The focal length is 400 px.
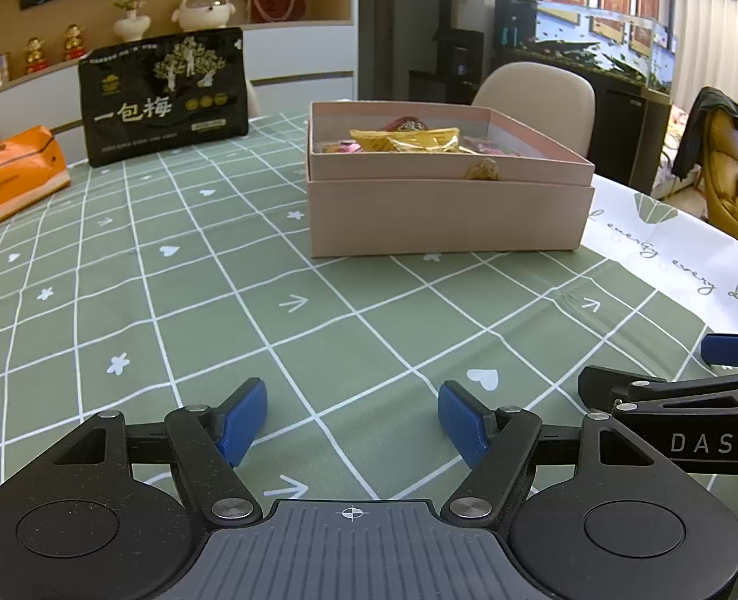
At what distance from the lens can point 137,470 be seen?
12.4 cm

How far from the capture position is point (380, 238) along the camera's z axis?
253 millimetres

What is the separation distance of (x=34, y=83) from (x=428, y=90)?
1.947 m

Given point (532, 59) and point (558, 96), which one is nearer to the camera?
point (558, 96)

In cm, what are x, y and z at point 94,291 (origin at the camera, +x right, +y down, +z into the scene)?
(-17.8, -0.5, 21.9)

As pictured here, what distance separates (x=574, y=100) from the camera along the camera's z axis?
81.1 centimetres

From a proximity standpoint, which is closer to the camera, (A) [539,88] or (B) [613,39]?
(A) [539,88]

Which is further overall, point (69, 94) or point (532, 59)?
point (532, 59)

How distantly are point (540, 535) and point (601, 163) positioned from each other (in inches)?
82.37

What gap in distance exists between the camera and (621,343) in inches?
7.74

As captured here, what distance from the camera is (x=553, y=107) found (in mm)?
861

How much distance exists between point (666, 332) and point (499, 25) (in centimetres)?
227.0

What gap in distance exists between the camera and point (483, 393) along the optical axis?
172 millimetres

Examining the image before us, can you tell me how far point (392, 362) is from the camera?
0.187 metres

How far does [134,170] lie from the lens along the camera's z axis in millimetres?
408

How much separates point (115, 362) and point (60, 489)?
141 millimetres

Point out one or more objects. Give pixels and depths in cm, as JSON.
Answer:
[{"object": "black plum bag", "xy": [164, 96], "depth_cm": 44.2}, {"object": "orange tissue pack", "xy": [10, 180], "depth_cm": 31.1}, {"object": "green checked tablecloth", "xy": [220, 315], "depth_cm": 20.9}]

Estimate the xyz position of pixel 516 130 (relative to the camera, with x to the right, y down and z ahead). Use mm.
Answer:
(143, -161, 345)
